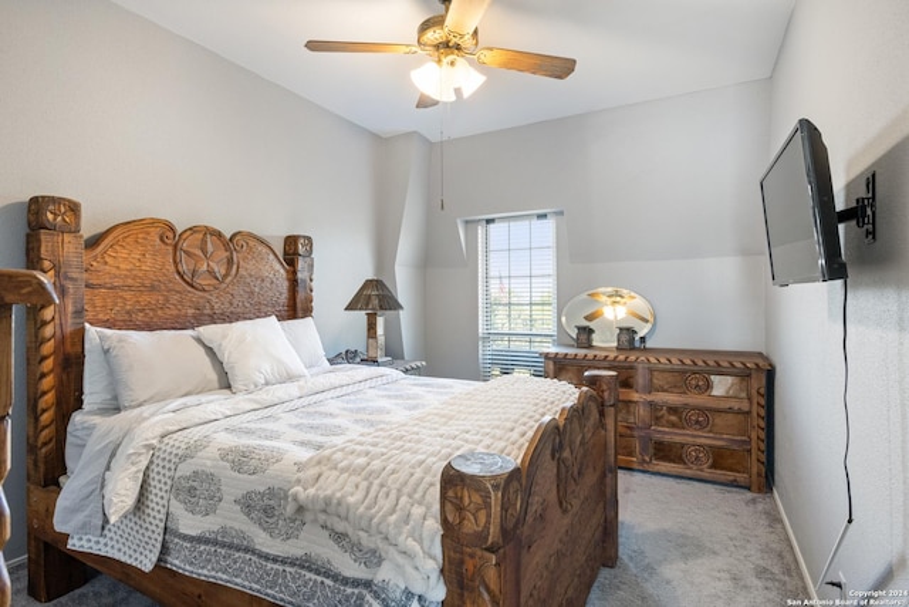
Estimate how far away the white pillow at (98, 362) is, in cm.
203.1
